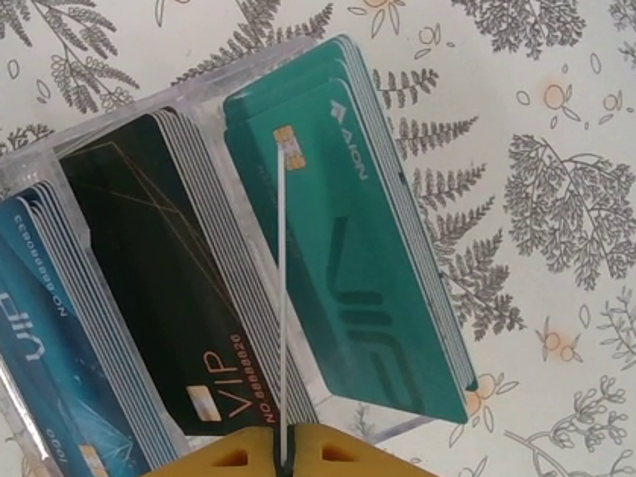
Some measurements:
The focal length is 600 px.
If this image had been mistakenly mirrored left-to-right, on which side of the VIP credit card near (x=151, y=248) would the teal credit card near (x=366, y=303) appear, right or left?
left

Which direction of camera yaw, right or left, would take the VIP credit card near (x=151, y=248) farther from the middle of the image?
right

